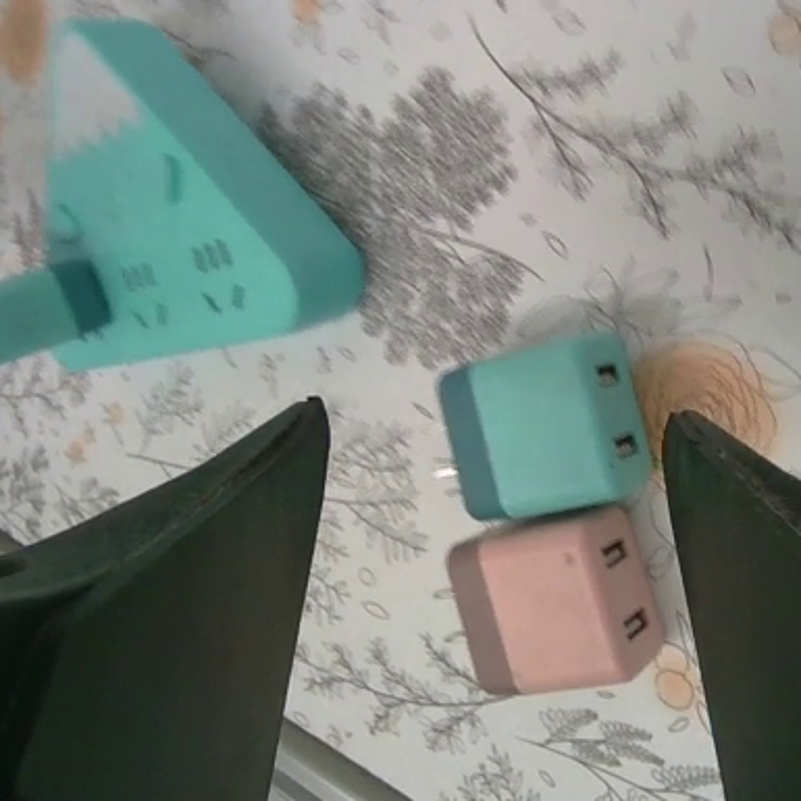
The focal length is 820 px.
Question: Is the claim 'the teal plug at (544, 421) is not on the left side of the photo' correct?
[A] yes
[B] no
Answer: A

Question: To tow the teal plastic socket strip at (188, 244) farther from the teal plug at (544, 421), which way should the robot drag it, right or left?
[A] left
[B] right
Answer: A

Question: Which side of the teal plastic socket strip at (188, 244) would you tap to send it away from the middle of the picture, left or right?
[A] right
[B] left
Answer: A

